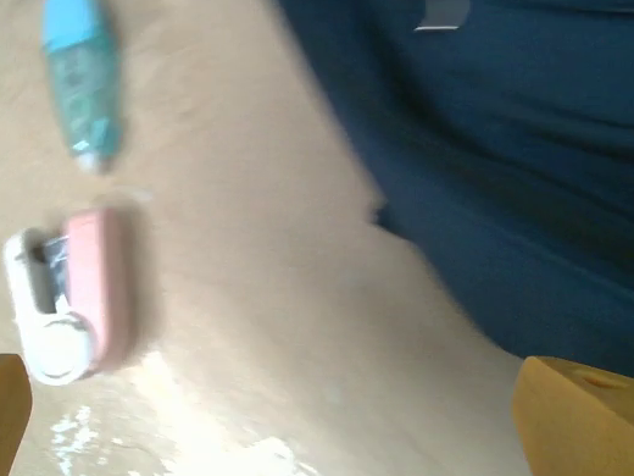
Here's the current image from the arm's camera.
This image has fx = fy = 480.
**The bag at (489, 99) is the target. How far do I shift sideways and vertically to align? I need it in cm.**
right by 8.4, up by 2.6

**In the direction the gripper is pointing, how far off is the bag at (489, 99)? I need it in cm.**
11.5

